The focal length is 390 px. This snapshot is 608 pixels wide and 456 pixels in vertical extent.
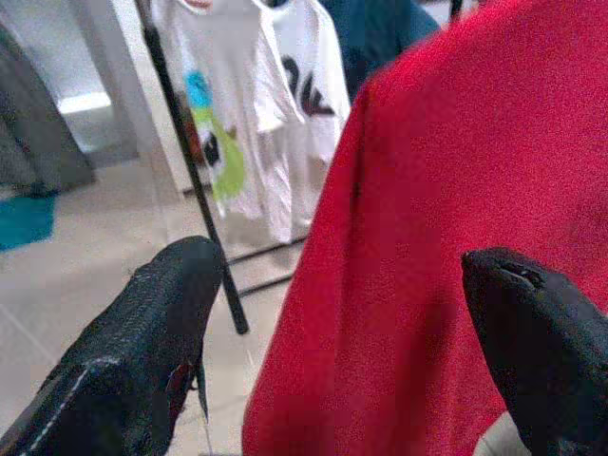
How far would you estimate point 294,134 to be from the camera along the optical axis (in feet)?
2.67

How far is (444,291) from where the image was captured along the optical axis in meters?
0.11

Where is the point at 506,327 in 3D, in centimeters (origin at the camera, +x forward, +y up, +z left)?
(7.9, -2.0, -4.1)

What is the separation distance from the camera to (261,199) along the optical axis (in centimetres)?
93.3

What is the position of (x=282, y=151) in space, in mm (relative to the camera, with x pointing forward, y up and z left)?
(824, 162, 55)

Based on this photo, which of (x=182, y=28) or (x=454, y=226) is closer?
(x=454, y=226)

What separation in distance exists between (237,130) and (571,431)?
83.8 centimetres

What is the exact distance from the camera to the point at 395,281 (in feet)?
0.36

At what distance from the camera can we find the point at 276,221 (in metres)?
0.92

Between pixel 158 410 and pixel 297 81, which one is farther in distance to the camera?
pixel 297 81

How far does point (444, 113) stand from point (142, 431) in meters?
0.09

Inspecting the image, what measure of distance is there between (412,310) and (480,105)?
0.06 metres

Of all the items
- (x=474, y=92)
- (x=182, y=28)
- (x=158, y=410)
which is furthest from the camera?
(x=182, y=28)

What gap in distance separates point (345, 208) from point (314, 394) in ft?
0.23

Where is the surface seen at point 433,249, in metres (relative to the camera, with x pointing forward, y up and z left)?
(0.109, -0.006, -0.035)

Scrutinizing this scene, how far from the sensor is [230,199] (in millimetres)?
956

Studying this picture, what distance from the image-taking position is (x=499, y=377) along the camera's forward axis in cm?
8.6

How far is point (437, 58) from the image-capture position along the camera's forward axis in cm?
8.9

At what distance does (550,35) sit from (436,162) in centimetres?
4.1

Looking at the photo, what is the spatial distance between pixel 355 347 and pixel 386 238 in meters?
0.04

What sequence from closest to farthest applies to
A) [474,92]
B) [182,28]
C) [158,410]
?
[158,410] < [474,92] < [182,28]

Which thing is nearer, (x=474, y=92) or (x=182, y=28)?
(x=474, y=92)

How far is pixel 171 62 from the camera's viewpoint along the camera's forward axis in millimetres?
781
